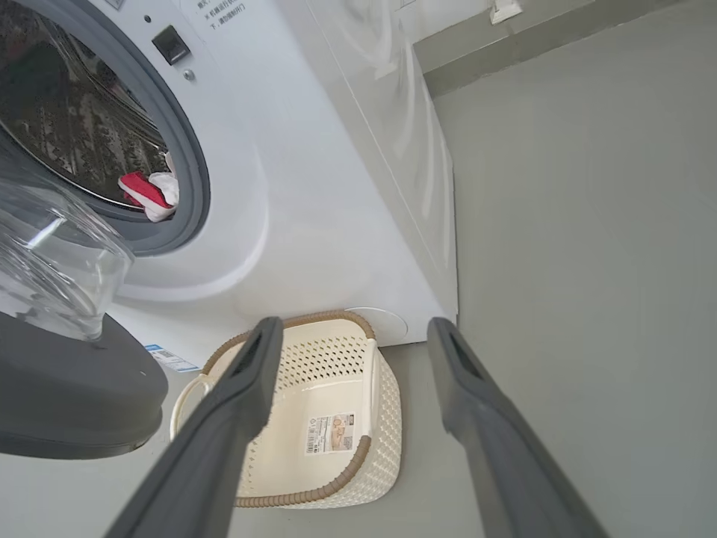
Is the surface at (113, 349) or is the surface at (596, 440) the farther one from the camera? -> The surface at (596, 440)
Distance of the surface at (582, 338) relative to the surface at (229, 83)? Don't use digits. -> Four hundred sixty-two millimetres
Kindly provide the distance between the surface at (576, 272) and the surface at (241, 311). Don't use digits. -> Four hundred sixty-seven millimetres
In this photo, does the surface at (576, 272) lie less than 200 millimetres from the point the shot was taken from? -> No
